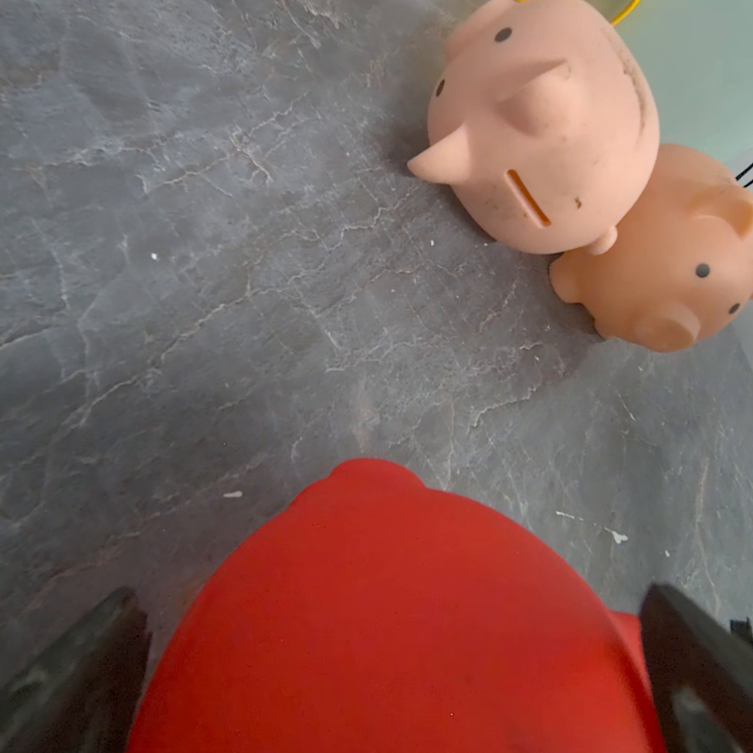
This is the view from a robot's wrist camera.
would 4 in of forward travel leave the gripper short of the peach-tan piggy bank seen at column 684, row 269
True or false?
true
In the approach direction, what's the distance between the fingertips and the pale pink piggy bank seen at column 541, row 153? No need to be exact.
0.16 m
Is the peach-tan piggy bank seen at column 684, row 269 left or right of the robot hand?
right
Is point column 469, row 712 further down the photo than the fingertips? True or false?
true
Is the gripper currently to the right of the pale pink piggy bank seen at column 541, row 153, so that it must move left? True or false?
false
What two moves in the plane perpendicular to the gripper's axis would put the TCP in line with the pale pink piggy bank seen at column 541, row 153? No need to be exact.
right by 0.07 m; up by 0.04 m
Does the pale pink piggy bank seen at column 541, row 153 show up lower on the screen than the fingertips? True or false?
false
